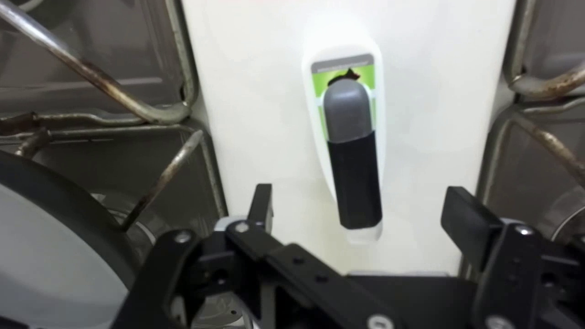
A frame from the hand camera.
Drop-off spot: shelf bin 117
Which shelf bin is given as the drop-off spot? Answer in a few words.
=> Shelf bin 117
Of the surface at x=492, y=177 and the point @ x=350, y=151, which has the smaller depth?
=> Comparing how far the surface at x=492, y=177 and the point @ x=350, y=151 are from the camera, the nearer is the point @ x=350, y=151.
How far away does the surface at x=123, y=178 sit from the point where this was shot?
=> As far as I can tell, the surface at x=123, y=178 is 0.256 meters from the camera.
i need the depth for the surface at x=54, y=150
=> The surface at x=54, y=150 sits 0.245 meters from the camera.
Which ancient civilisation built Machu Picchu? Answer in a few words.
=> The Inca
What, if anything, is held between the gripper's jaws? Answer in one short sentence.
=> The gripper isn't holding anything.
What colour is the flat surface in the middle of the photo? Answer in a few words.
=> It is white.
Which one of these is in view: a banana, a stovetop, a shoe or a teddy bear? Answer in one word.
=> Stovetop
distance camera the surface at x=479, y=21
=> The surface at x=479, y=21 appears at a camera distance of 0.169 meters.
